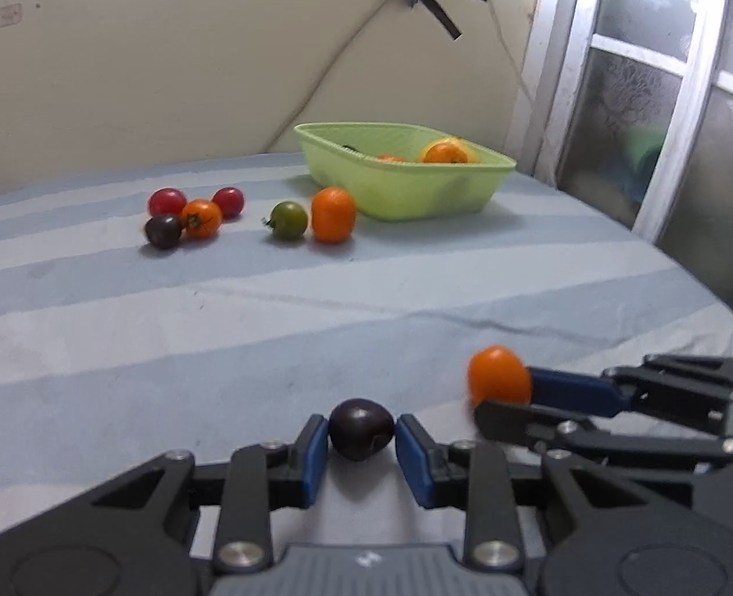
Relative to the camera, is the dark purple tomato at (360, 430) nearer than point (504, 477)? Answer: No.
Along the camera's viewing axis, how much farther is point (479, 99) than point (73, 476)? Use millimetres. Answer: 499 mm.
Of the striped blue cloth at (299, 303) and point (575, 41), which sits deeper in the scene? Answer: Point (575, 41).
100 mm: is point (711, 412) farther than that from the camera? Answer: Yes.
I need to know: is point (492, 366) nearer the camera than point (131, 305) is? Answer: Yes.
